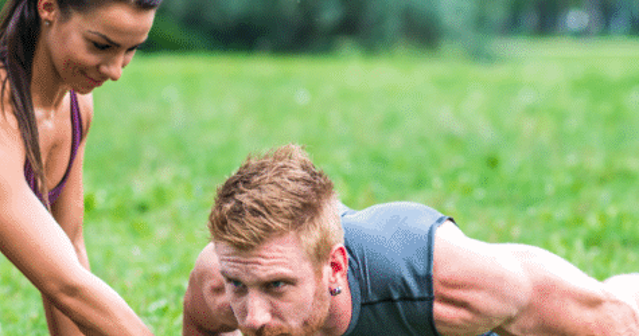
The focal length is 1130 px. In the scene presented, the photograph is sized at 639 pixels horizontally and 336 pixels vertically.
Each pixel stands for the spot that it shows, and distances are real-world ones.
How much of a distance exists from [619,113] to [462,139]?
2355 mm

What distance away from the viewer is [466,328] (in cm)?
315

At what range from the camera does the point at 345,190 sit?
7946 millimetres

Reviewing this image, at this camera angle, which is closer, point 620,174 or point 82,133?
point 82,133

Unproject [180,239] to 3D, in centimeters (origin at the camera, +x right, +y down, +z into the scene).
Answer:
(-83, 43, 670)

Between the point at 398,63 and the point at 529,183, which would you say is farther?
the point at 398,63

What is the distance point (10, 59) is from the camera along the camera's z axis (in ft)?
11.0

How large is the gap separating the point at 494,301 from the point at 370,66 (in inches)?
544

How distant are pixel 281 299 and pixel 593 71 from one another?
13744mm

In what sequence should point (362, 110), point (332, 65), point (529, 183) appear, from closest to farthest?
point (529, 183) → point (362, 110) → point (332, 65)

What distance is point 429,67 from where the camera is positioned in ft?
55.3

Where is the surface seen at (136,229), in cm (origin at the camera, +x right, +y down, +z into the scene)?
(-114, 38, 695)

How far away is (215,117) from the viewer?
1073 centimetres

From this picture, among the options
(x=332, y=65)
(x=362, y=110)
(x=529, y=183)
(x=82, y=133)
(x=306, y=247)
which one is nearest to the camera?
(x=306, y=247)

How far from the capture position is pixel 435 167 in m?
8.70

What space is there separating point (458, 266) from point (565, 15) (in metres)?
64.8

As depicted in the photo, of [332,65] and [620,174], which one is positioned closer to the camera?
[620,174]

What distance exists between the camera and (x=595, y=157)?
366 inches

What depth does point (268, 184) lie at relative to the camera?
298 cm

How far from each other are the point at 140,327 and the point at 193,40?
24390 mm

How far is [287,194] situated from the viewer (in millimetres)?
2967

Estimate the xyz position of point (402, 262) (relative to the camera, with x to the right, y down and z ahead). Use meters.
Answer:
(0.23, 0.26, 3.10)

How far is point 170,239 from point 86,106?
2996 mm
